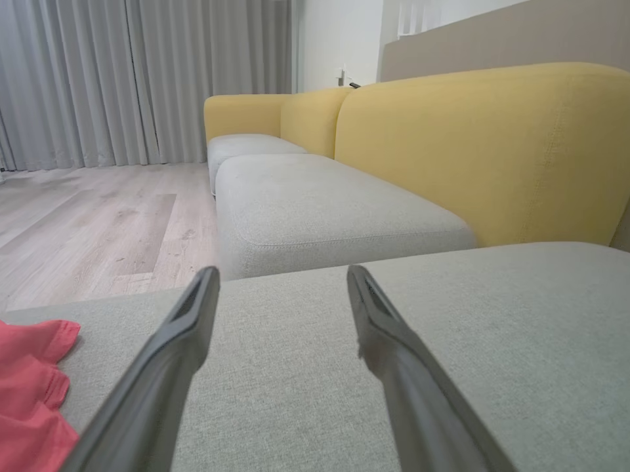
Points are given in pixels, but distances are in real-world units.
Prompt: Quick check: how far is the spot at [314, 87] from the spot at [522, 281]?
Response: About 2708 mm apart.

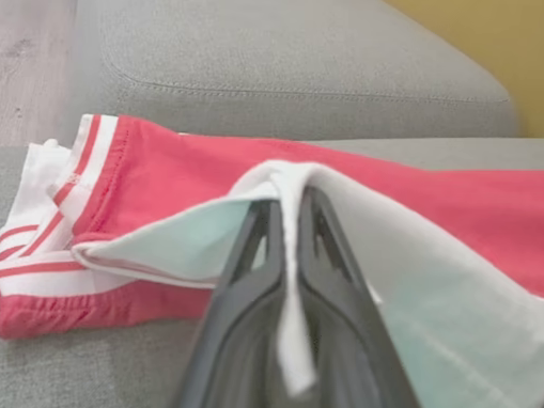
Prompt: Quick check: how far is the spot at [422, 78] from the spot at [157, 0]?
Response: About 353 mm apart.

